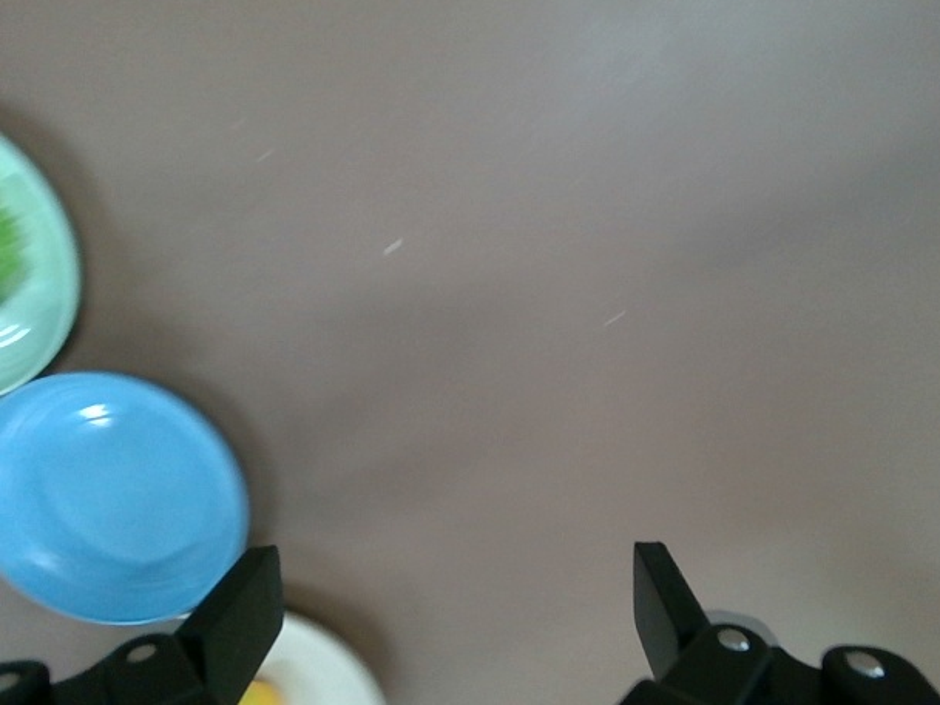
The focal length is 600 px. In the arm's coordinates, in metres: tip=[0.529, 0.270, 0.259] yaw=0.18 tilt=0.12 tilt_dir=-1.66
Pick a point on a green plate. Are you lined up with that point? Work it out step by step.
Green plate: pixel (39, 266)
Where the gripper would land: (490, 336)
Error right in the picture ≈ -0.299 m
Error up in the picture ≈ 0.055 m
Picture right, in the arm's axes = (cos(yaw), sin(yaw)) = (cos(0.18), sin(0.18)) = (0.984, 0.179)
Picture up, in the arm's axes = (-sin(yaw), cos(yaw)) = (-0.179, 0.984)
Move = error right * picture right + error up * picture up = -0.299 * (0.984, 0.179) + 0.055 * (-0.179, 0.984) = (-0.304, 0.001) m
Goal = tip + move = (0.529, 0.270) + (-0.304, 0.001) = (0.225, 0.271) m
Length of the move = sqrt((-0.304)^2 + 0.001^2) = 0.304 m
Lined up (within 0.02 m)? 0.304 >= 0.02, so no
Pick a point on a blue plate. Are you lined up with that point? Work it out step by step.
Blue plate: pixel (125, 492)
Where the gripper would land: (490, 336)
Error right in the picture ≈ -0.269 m
Error up in the picture ≈ -0.111 m
Picture right, in the arm's axes = (cos(yaw), sin(yaw)) = (cos(0.18), sin(0.18)) = (0.984, 0.179)
Picture up, in the arm's axes = (-sin(yaw), cos(yaw)) = (-0.179, 0.984)
Move = error right * picture right + error up * picture up = -0.269 * (0.984, 0.179) + (-0.111) * (-0.179, 0.984) = (-0.245, -0.157) m
Goal = tip + move = (0.529, 0.270) + (-0.245, -0.157) = (0.284, 0.113) m
Length of the move = sqrt((-0.245)^2 + (-0.157)^2) = 0.291 m
Lined up (within 0.02 m)? 0.291 >= 0.02, so no
